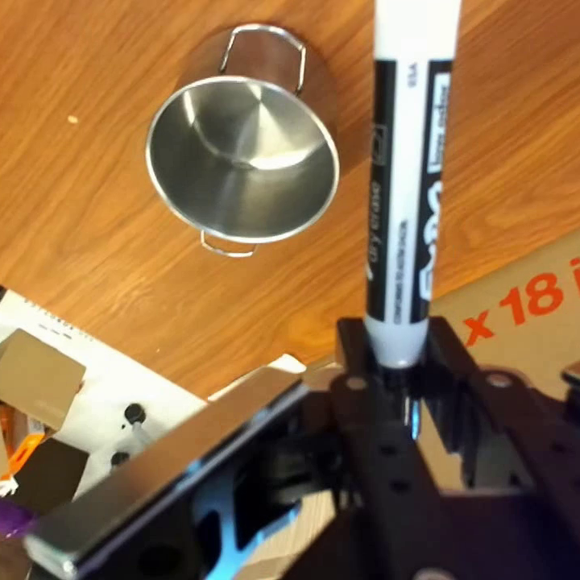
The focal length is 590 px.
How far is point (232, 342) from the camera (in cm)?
50.2
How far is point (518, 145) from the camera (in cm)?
33.4
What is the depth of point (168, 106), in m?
0.278
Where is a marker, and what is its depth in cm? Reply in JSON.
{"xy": [414, 25], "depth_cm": 11.4}
